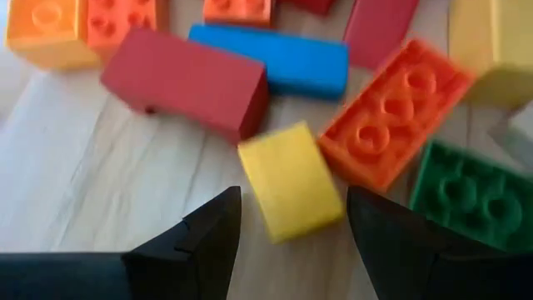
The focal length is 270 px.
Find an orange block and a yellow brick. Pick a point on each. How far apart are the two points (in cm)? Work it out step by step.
Orange block: at (375, 137), depth ≈ 10.8 cm
Yellow brick: at (286, 167), depth ≈ 10.3 cm
Difference across the image ≈ 3.8 cm
Depth difference = 10.8 - 10.3 = 0.5 cm
Total distance = sqrt(difference across the image^2 + depth difference^2) = sqrt(3.8^2 + 0.5^2) = 3.8 cm
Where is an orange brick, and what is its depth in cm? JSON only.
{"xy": [115, 15], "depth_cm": 12.3}
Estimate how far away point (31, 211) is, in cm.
11.9
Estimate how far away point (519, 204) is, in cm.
9.8
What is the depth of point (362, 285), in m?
0.110
